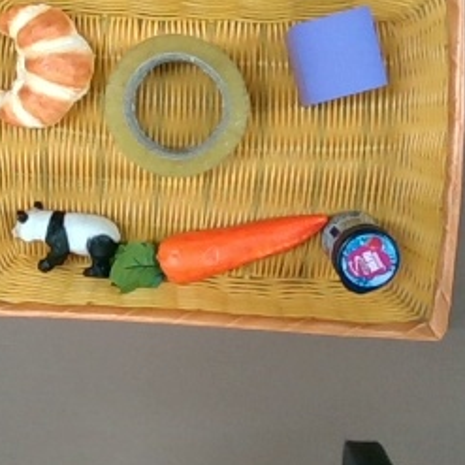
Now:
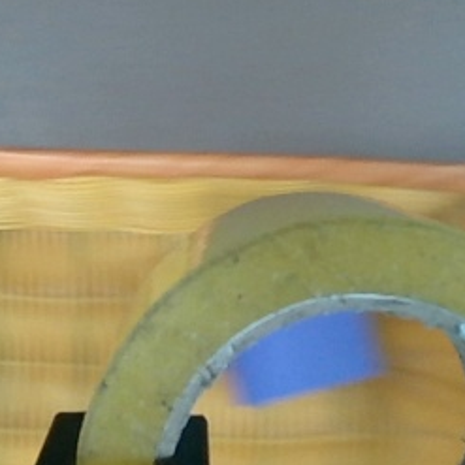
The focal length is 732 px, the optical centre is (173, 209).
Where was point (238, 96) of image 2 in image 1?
out of view
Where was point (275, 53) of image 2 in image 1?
out of view
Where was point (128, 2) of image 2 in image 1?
out of view
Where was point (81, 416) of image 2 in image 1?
on the gripper
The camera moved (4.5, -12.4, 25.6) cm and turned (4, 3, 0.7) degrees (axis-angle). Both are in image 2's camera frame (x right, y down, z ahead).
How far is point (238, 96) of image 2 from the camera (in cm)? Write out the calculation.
Same point in image 1: out of view, so can't triangulate
Estimated depth ~ 36.1 cm
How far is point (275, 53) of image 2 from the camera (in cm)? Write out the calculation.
Same point in image 1: out of view, so can't triangulate
Estimated depth ~ 36.0 cm
